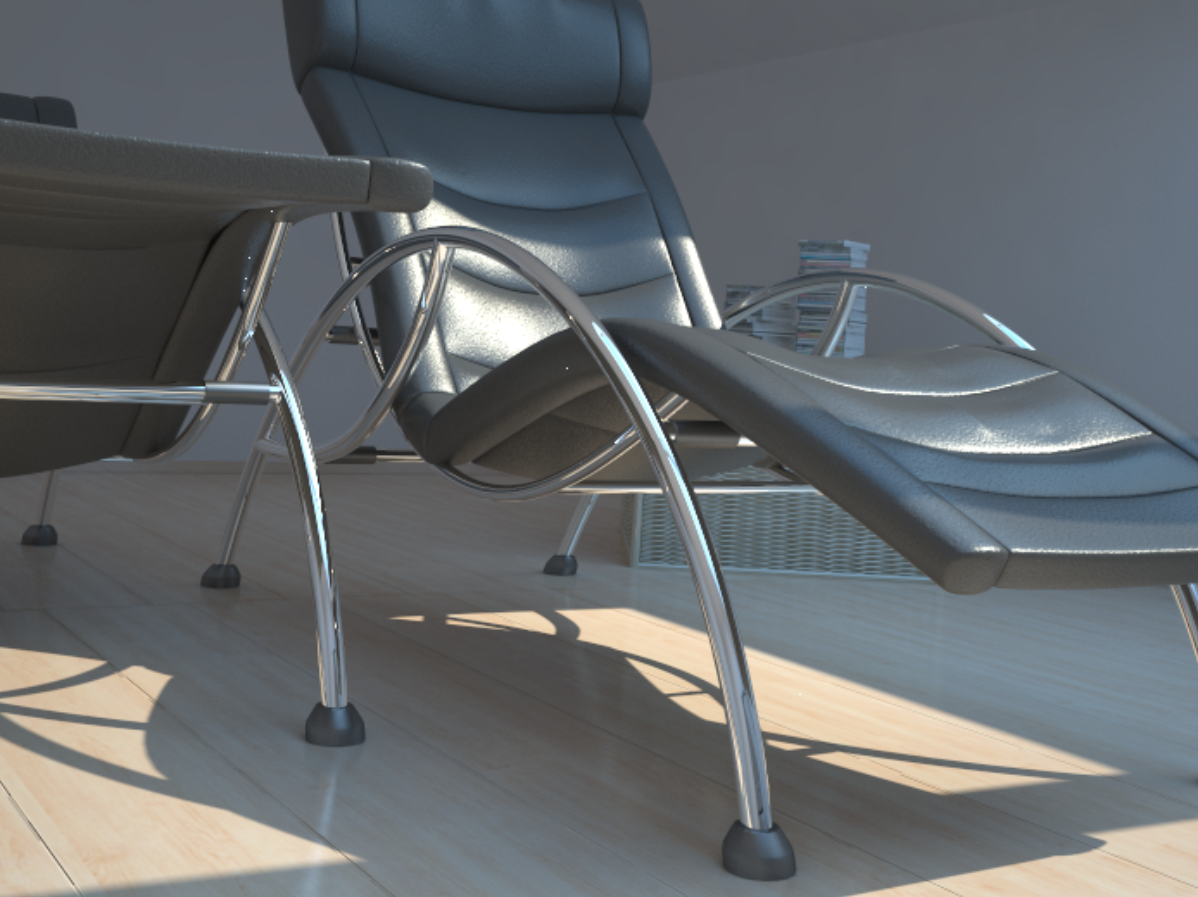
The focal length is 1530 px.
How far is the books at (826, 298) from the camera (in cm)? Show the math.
Opposite edges: (837, 239), (832, 355)
True size: about 28.7 cm
Size in pixels = sqrt((837 - 832)^2 + (355 - 239)^2) = 116 px
Depth = focal length * true size / size in pixels = 1530 * 28.7 / 116 = 378.5 cm
